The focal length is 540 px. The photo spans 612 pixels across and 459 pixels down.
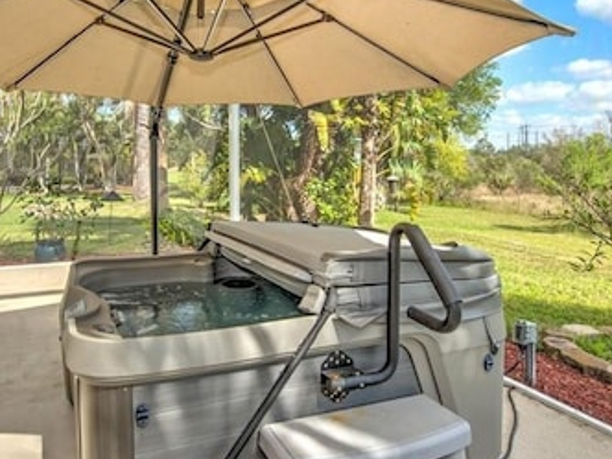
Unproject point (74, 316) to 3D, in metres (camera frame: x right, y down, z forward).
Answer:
(-0.93, 0.34, 2.11)

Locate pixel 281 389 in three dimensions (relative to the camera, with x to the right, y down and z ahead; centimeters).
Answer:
(-11, 59, 211)

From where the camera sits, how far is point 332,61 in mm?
3741

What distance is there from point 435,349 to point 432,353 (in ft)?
0.07

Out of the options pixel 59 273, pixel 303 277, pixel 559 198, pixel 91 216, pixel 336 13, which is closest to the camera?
pixel 303 277

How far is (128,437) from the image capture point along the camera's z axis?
189 cm

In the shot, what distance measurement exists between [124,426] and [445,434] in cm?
116

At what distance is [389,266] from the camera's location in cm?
222

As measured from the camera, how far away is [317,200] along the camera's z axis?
758 cm

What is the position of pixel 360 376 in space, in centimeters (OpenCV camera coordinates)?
(20, 57, 227)

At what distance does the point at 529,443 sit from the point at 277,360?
1738 mm

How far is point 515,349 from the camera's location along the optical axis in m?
4.70

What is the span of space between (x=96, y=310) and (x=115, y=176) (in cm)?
702

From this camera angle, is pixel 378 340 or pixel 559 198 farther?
pixel 559 198

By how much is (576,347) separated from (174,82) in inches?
146

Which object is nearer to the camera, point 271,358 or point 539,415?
point 271,358

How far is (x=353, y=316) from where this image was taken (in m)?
2.29

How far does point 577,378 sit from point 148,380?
3319 mm

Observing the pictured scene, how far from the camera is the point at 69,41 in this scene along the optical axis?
10.7ft

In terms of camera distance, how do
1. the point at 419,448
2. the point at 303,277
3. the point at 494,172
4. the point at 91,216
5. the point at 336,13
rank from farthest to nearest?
the point at 494,172 > the point at 91,216 > the point at 336,13 > the point at 303,277 > the point at 419,448

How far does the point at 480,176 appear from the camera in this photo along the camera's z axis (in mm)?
10844

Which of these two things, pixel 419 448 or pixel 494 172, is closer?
pixel 419 448

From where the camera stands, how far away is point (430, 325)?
84.6 inches
